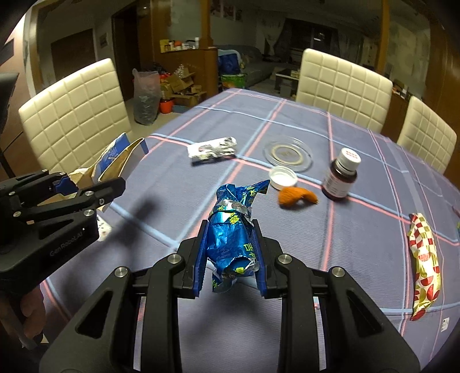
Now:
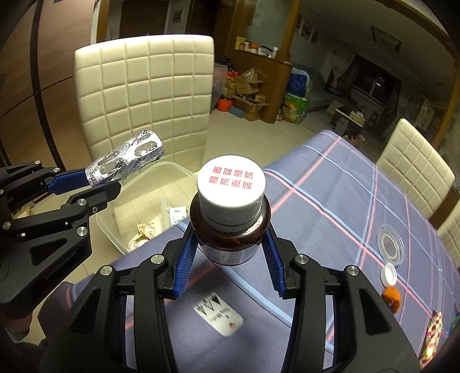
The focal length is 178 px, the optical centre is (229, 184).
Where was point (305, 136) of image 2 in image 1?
hidden
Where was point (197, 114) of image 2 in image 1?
[117, 121]
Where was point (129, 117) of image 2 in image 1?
[67, 142]
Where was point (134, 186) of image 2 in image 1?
hidden
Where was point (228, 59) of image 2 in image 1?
[157, 64]
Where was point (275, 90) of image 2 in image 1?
[208, 77]
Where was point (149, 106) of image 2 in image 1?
[79, 129]
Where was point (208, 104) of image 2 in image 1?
[123, 110]
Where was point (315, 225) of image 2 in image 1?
[179, 156]
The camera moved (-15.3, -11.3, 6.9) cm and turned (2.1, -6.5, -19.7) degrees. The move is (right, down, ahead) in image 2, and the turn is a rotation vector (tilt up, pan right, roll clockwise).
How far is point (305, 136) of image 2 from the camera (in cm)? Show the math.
Same point in image 1: hidden, so can't triangulate
Depth by eye: about 221.9 cm
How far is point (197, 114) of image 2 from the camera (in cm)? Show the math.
Same point in image 1: (117, 121)
Lens distortion: too large to triangulate
Depth by eye: about 51.4 cm
